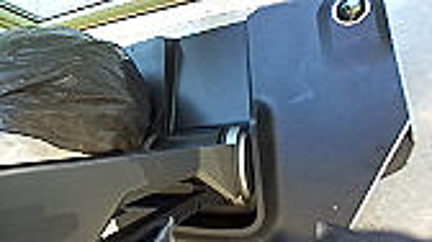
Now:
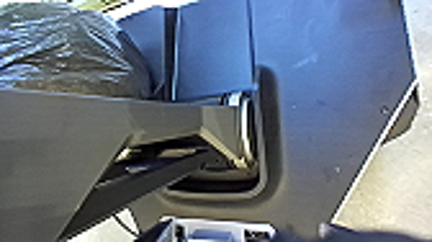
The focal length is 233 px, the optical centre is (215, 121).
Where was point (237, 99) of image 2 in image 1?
[235, 135]
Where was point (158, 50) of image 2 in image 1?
[158, 78]
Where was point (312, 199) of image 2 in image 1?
out of view
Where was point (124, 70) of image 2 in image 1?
[124, 102]
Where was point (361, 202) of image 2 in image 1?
hidden
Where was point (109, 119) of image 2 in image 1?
[102, 180]
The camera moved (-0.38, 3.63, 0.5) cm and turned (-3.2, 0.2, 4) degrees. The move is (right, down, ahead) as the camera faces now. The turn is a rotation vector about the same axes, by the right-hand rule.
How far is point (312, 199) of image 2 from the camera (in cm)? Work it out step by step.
Same point in image 1: out of view, so can't triangulate
Depth by eye ≈ 36.1 cm
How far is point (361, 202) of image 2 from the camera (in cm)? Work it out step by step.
Same point in image 1: hidden, so can't triangulate
Depth by eye ≈ 59.2 cm
